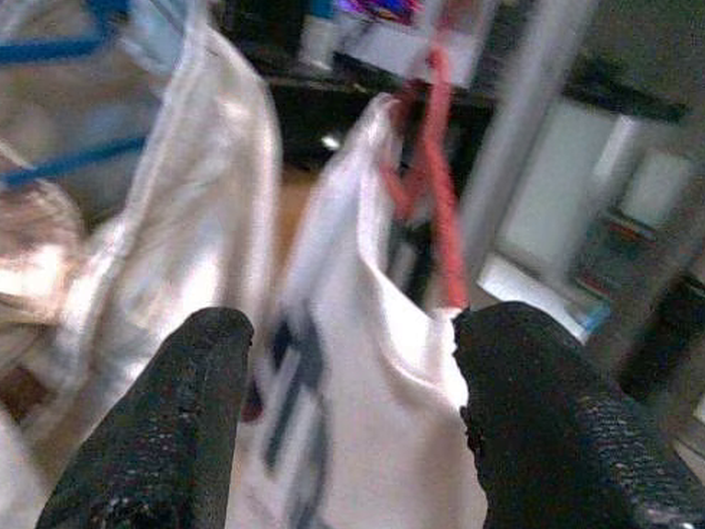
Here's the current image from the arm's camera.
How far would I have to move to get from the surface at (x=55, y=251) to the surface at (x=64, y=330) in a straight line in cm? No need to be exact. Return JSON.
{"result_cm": 4}
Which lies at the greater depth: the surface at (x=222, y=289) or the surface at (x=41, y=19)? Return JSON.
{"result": "surface at (x=222, y=289)"}
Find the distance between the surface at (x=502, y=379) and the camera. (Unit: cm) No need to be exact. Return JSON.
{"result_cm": 8}
